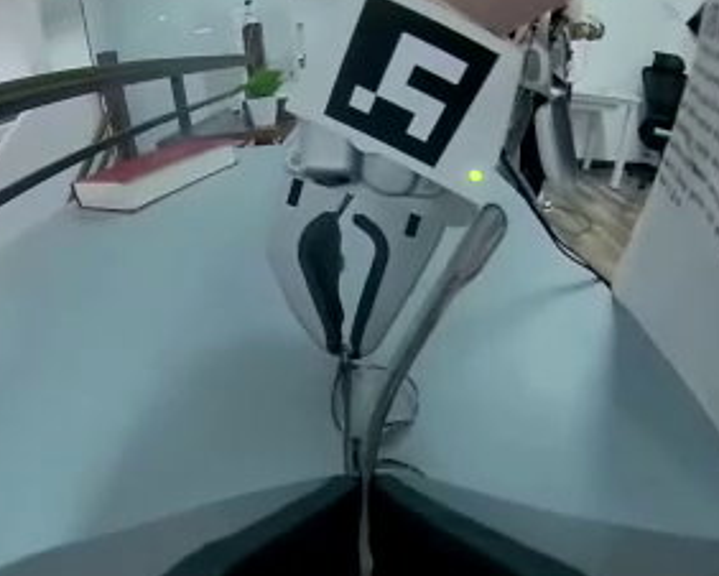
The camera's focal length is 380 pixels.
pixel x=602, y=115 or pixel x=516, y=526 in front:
Pixel x=516, y=526
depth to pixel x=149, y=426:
21 cm
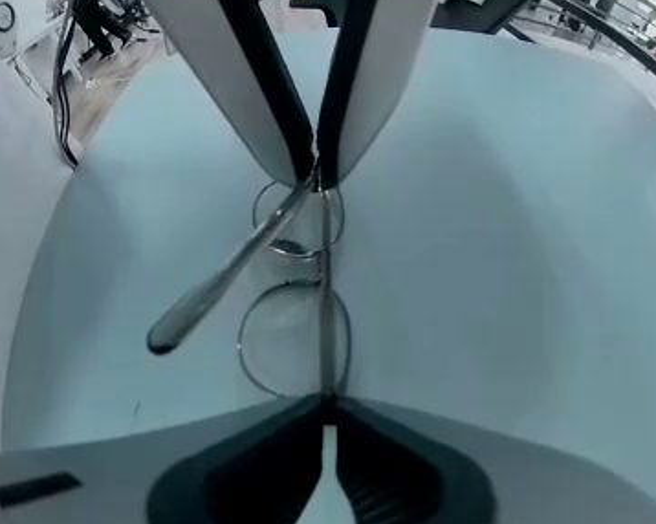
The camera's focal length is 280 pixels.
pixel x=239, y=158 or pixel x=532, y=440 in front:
Pixel x=532, y=440
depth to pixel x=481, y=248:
14 cm
